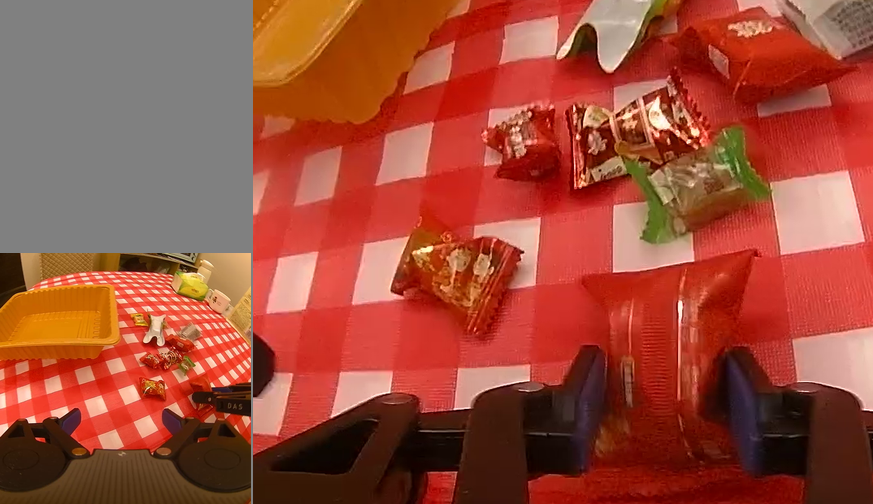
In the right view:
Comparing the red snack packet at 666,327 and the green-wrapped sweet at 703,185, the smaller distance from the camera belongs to the red snack packet.
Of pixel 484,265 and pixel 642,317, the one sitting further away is pixel 484,265.
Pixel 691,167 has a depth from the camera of nineteen centimetres.
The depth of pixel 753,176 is eighteen centimetres.
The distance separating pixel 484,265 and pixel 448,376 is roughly four centimetres.
